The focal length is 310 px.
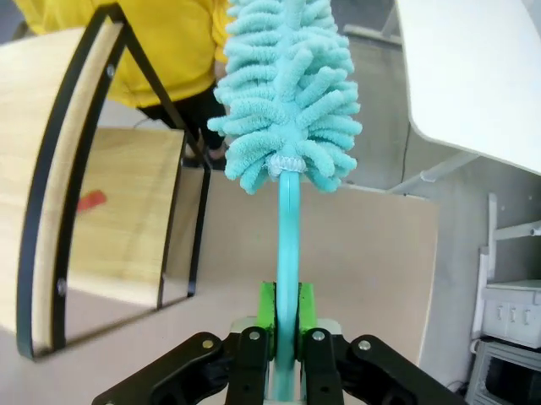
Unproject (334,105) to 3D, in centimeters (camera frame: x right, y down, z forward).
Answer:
(2.9, -4.6, 12.7)

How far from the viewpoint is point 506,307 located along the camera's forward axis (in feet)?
3.58

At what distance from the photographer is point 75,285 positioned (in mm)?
295

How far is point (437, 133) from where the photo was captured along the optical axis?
514 mm

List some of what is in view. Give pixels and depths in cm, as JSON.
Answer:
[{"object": "teal fluffy duster", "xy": [283, 94], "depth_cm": 12.8}]

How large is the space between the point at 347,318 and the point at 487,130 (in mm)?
490

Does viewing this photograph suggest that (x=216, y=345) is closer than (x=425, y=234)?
Yes

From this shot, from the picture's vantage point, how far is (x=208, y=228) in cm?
47.1

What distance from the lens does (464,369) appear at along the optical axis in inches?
48.29

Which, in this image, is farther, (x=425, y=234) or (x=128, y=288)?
(x=425, y=234)

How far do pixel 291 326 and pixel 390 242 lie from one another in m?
0.40

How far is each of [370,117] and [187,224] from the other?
1.26 metres

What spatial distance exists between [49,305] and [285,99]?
6.12 inches

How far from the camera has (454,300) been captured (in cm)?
129.3

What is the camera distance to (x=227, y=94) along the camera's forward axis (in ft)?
0.44

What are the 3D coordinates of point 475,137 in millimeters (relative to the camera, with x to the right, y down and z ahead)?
(423, -148, 516)

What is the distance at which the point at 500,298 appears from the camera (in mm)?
1139

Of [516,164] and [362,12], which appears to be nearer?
[516,164]
